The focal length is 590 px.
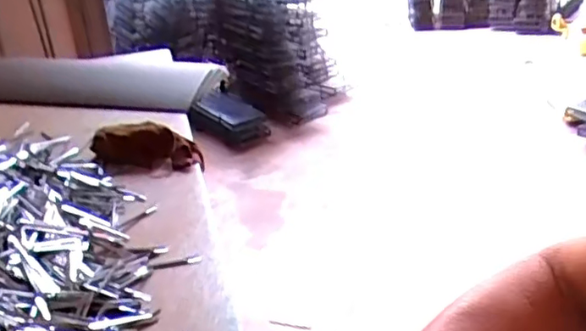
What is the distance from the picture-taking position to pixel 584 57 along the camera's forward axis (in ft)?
6.946

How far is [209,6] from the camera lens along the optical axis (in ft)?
6.528

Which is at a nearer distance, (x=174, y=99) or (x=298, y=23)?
(x=174, y=99)

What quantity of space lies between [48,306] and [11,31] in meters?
1.174

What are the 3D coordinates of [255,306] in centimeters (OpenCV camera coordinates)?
(-9.0, 33.6, 141.5)

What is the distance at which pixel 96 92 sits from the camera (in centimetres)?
119.8

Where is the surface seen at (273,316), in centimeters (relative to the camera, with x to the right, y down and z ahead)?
(-4.7, 35.6, 139.6)

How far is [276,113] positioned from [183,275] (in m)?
1.411

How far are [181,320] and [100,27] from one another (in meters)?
1.471

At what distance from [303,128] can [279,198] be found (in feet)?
1.286

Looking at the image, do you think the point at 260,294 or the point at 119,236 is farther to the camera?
the point at 260,294

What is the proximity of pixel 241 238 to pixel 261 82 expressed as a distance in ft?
2.109

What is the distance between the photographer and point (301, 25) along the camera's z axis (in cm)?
206.8

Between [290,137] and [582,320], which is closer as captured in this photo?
[582,320]

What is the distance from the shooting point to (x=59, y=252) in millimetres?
683

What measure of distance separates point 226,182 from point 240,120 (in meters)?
0.243

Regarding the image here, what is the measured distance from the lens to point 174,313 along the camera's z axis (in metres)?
0.618

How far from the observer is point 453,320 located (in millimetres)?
329

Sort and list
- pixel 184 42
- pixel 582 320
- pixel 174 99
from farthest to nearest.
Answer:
pixel 184 42 > pixel 174 99 > pixel 582 320

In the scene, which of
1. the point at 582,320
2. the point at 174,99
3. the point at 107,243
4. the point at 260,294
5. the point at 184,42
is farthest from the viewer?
the point at 184,42

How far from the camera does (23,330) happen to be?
1.781 ft

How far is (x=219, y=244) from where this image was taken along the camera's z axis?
1.603 metres

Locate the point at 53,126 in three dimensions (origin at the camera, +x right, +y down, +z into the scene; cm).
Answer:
(-42.3, -7.0, 104.8)
